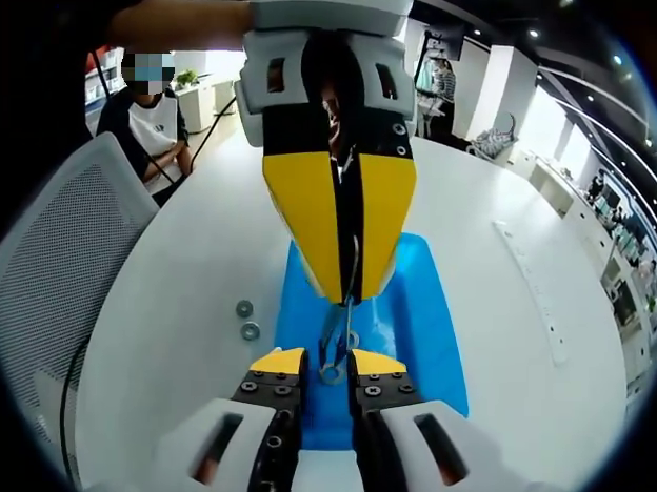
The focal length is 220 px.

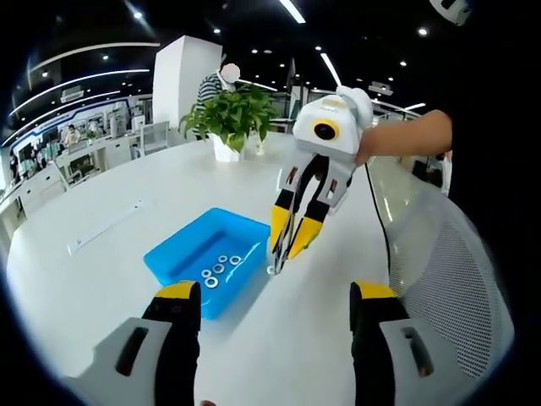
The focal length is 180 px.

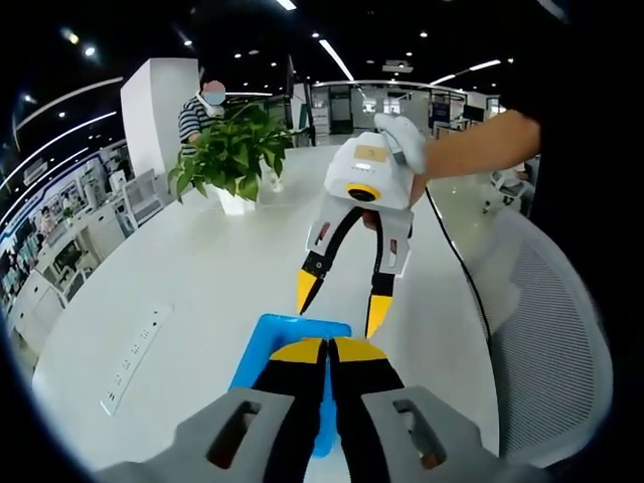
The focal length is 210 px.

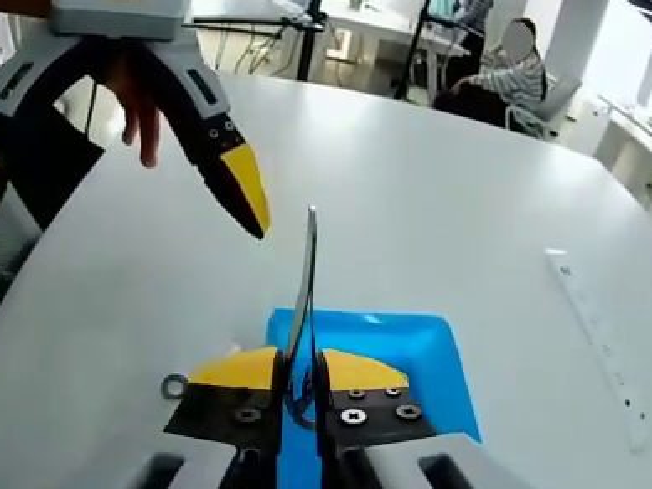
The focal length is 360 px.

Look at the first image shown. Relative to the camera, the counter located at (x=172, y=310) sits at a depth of 17cm.
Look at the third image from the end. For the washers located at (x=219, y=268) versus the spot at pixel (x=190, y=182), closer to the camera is the washers located at (x=219, y=268).
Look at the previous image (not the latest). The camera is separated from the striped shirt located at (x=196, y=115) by 99cm.
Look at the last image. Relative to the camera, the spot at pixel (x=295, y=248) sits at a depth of 33cm.
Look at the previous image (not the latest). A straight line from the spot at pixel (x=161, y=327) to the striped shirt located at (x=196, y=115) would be 130cm long.
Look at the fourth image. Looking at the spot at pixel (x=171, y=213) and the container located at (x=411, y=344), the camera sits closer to the container located at (x=411, y=344).
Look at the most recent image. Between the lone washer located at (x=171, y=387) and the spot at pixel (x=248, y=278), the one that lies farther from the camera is the spot at pixel (x=248, y=278).
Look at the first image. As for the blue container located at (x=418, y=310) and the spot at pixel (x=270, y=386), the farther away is the blue container located at (x=418, y=310).
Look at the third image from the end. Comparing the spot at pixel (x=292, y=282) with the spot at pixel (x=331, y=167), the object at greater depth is the spot at pixel (x=292, y=282).
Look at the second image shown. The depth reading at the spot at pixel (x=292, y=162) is 21cm.
